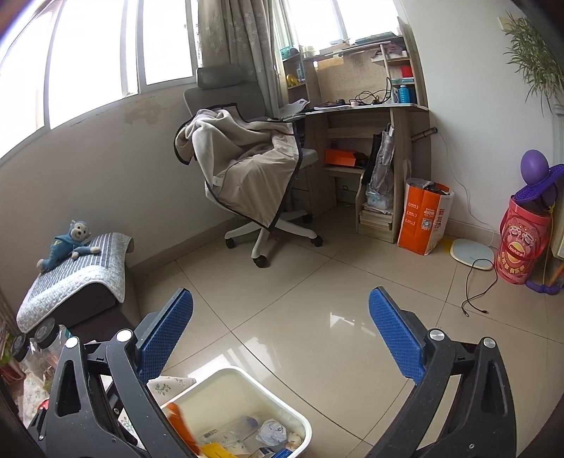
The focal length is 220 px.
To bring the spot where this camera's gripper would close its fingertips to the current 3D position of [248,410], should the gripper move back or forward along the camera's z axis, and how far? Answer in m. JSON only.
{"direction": "forward", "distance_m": 0.242}

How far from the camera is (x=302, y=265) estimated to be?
101.9cm

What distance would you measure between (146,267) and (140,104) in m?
0.96

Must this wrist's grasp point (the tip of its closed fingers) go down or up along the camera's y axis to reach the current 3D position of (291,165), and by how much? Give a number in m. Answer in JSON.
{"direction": "up", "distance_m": 0.303}

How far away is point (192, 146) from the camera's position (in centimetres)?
97.6

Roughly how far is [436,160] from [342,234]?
0.69 metres

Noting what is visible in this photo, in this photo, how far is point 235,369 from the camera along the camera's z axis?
329 mm

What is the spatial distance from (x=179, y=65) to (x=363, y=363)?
1.74 metres

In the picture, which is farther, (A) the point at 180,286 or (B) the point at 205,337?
(A) the point at 180,286

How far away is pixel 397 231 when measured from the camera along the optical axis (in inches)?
39.77

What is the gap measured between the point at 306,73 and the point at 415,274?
4.792 ft

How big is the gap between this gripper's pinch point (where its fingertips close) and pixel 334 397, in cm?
54.8

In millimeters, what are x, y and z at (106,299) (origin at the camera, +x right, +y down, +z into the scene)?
(-572, 224, 513)

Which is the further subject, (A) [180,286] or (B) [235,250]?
(B) [235,250]

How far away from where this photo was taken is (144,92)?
866 mm

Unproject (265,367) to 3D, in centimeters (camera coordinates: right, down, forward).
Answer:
(-5.2, 42.3, 57.7)

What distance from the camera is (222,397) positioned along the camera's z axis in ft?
1.06

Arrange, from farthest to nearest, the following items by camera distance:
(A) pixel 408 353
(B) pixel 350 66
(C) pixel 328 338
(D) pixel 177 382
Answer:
1. (B) pixel 350 66
2. (C) pixel 328 338
3. (D) pixel 177 382
4. (A) pixel 408 353

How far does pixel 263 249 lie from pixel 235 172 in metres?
0.51

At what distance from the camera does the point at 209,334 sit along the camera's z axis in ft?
2.36

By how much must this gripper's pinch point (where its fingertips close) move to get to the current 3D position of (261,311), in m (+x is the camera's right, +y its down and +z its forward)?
(-0.080, 0.276, 0.668)

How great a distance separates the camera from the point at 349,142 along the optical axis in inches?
51.70

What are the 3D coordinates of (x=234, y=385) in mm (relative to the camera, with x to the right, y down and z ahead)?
(-92, 298, 335)

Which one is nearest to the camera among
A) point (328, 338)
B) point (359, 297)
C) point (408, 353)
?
point (408, 353)

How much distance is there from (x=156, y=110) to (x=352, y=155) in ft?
3.95

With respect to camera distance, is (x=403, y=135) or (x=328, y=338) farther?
(x=403, y=135)

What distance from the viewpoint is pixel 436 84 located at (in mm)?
702
